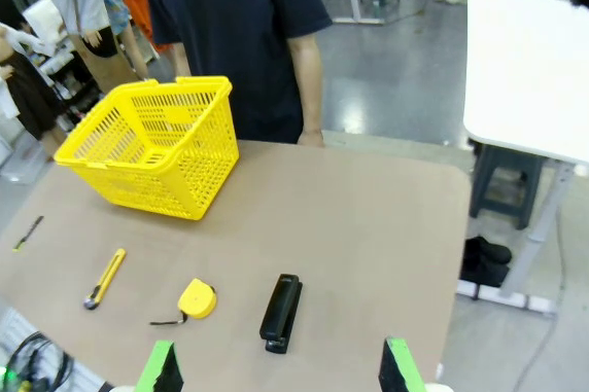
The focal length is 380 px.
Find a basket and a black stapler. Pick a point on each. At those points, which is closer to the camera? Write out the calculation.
Basket: at (156, 146), depth ≈ 91.0 cm
Black stapler: at (281, 311), depth ≈ 53.0 cm
Comparison: 53.0 < 91.0
Answer: black stapler
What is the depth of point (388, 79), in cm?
240.0
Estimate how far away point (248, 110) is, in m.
0.914
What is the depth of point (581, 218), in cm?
141.5
